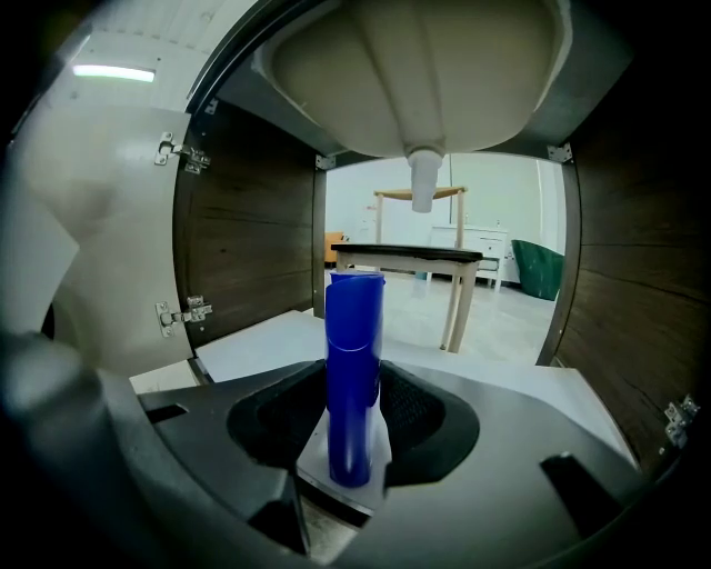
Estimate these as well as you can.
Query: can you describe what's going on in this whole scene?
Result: the camera is looking out from inside a dark wood cabinet, with the underside of a sink basin and its drain pipe overhead. a gripper is in the foreground around an upright object. past the opening there's a bright room with a wooden chair or stool and a white set of drawers.
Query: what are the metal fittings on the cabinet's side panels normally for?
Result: letting the doors swing open and shut
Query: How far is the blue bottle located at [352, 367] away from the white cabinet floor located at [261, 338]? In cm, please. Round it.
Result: around 31 cm
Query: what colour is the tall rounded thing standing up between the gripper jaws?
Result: it's a deep blue.
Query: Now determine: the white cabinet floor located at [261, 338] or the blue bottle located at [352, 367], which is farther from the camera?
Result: the white cabinet floor
